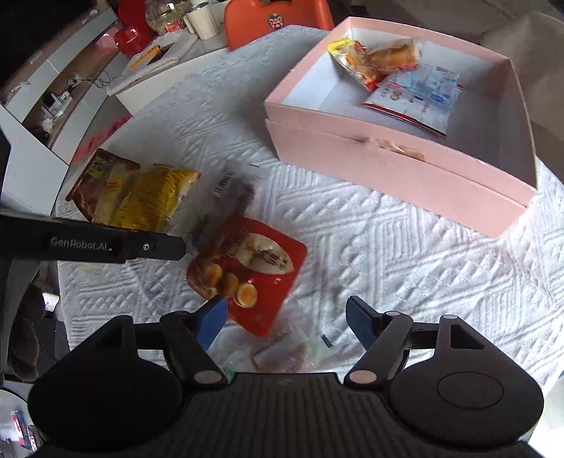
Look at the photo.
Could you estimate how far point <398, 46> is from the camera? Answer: Around 19.1 centimeters.
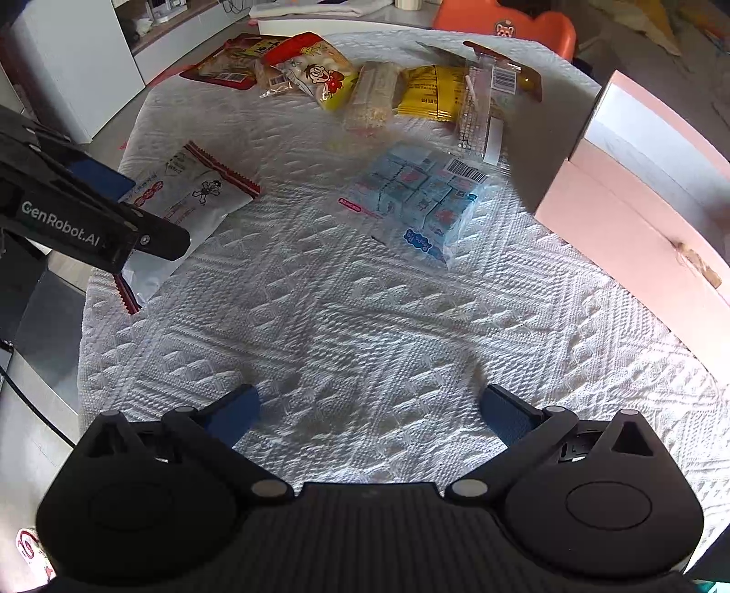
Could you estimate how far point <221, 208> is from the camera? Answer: Around 18.1 centimeters.
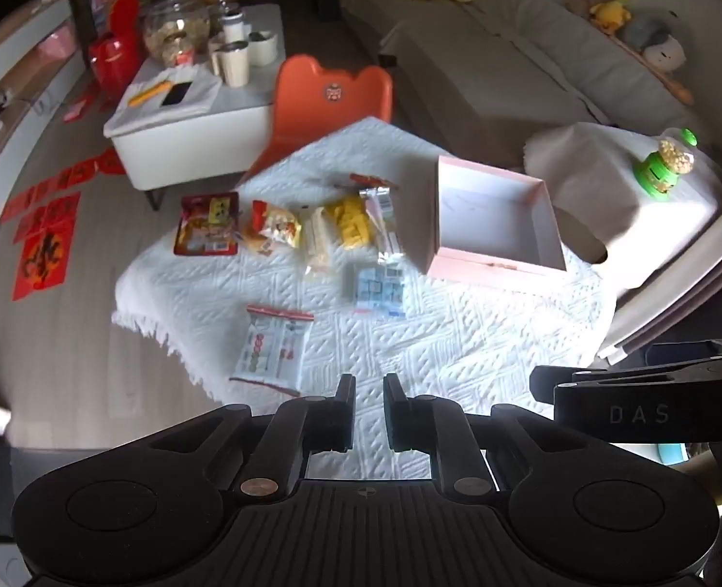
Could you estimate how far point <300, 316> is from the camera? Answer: Around 45.1 centimeters.
